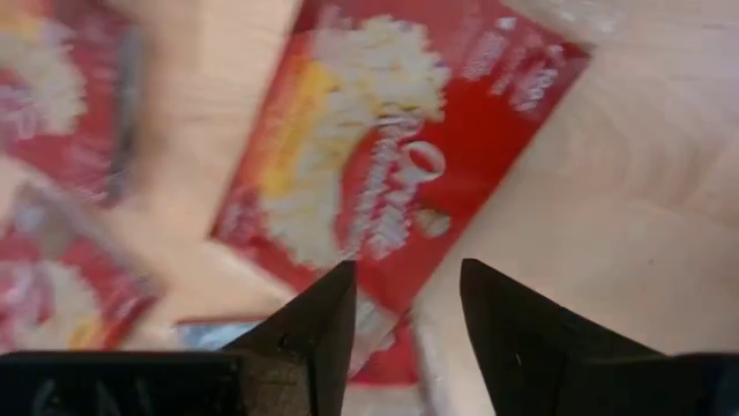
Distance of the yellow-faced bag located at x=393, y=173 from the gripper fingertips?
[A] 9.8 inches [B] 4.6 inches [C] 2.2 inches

C

